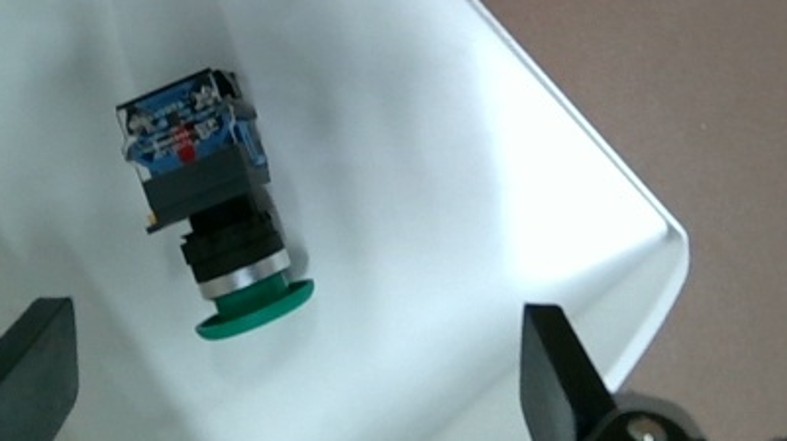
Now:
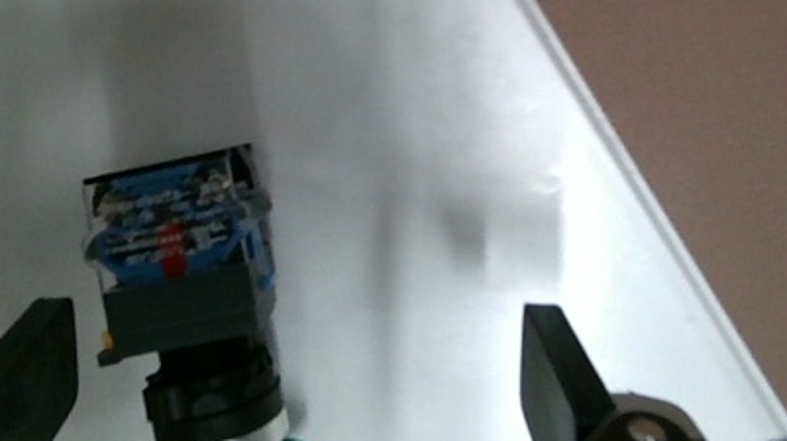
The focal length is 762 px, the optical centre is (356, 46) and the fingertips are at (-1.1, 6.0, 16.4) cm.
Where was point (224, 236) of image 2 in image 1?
[217, 127]
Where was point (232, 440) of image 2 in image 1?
[248, 266]
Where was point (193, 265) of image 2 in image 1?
[199, 151]
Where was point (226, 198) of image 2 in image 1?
[215, 102]
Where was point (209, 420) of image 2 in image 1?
[228, 254]
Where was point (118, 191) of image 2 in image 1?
[141, 110]
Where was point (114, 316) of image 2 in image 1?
[152, 196]
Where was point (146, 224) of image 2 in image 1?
[163, 129]
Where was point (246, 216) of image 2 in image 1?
[230, 112]
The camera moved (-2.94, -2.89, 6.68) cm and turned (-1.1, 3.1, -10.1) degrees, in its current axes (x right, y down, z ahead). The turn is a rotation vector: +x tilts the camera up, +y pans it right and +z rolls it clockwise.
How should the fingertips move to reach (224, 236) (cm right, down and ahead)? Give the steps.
Same point in image 1: (217, 127)
Lens distortion: small
Corrected for the turn = (217, 127) rotated by (1.1, -3.1, 10.1) degrees = (163, 84)
Disparity in y = 84 - 236 = -152 px
Pixels from centre = 84 - 46 = 38 px
Depth = (focal length × move down - pixels from centre × move ahead) / disparity = (762 × (-2.89) - 38 × 6.68) / (-152) = (-2202.18 - 253.84) / (-152) = -2456.02 / (-152) = 16.2 cm
Right of the camera = (x - centre x) × depth / focal length = (224 - 356) × 16.2 / 762 = -2.8 cm
Down from the camera = (y - centre y) × depth / focal length = (236 - 46) × 16.2 / 762 = 4.0 cm
From the fingertips = (right, down, depth) - fingertips = (-2.8, 4.0, 16.2) - (-1.1, 6.0, 16.4) = (-1.7, -2.0, -0.2) cm
Between the fingers? no
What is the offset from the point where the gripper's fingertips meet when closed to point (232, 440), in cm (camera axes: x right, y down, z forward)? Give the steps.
Same point in image 1: (248, 266)
Lens distortion: small
Corrected for the turn = (248, 266) rotated by (1.1, -3.1, 10.1) degrees = (170, 226)
Disparity in y = 226 - 440 = -214 px
Pixels from centre = 226 - 46 = 180 px
Depth = (focal length × move down - pixels from centre × move ahead) / disparity = (762 × (-2.89) - 180 × 6.68) / (-214) = (-2202.18 - 1202.4) / (-214) = -3404.58 / (-214) = 15.9 cm
Right of the camera = (x - centre x) × depth / focal length = (232 - 356) × 15.9 / 762 = -2.6 cm
Down from the camera = (y - centre y) × depth / focal length = (440 - 46) × 15.9 / 762 = 8.2 cm
From the fingertips = (right, down, depth) - fingertips = (-2.6, 8.2, 15.9) - (-1.1, 6.0, 16.4) = (-1.5, 2.2, -0.5) cm
Between the fingers? no
